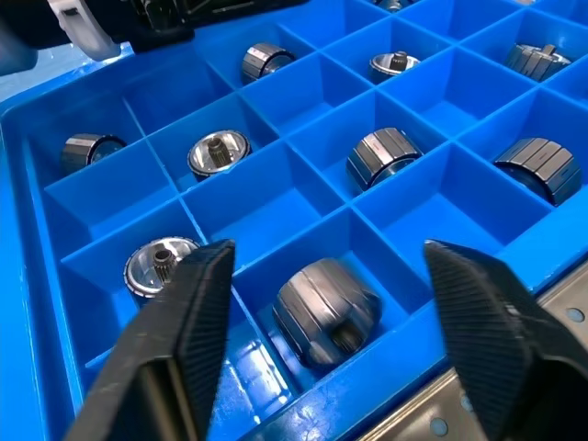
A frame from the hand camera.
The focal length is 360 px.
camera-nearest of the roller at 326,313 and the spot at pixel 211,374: the spot at pixel 211,374
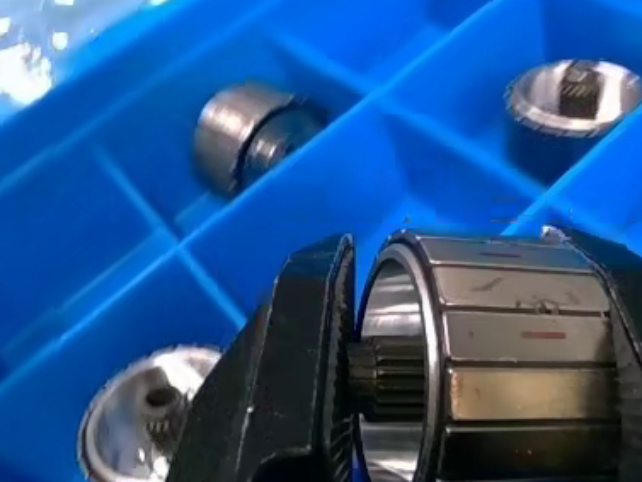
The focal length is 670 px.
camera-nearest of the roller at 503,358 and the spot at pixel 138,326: the roller at 503,358
